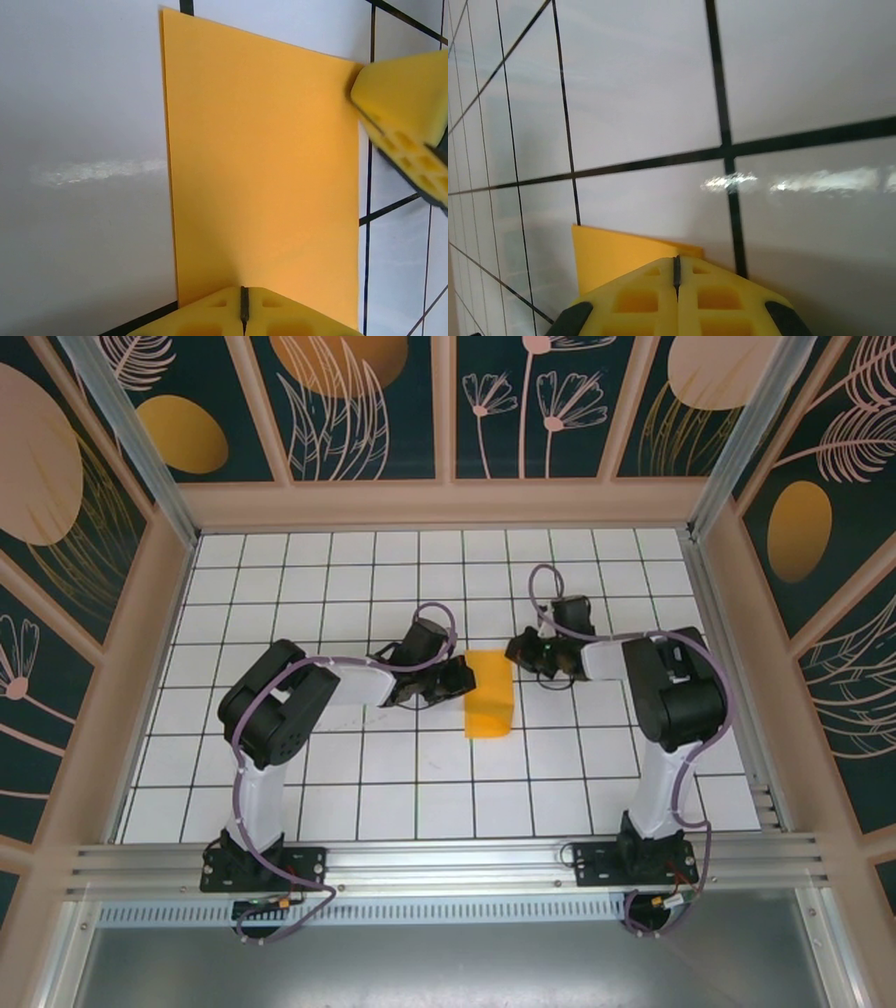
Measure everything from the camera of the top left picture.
Input: Estimate how far the sheet @ column 265, row 172 sits to the left or right of the gripper tips.
Output: 0.7 cm right.
Input: Would the gripper still be short of the sheet @ column 265, row 172 after advancing 3.3 cm in the direction it points?
Output: No.
Input: Should the gripper go up or down in the onboard camera view so it's aimed squarely at the sheet @ column 265, row 172?
Output: Up.
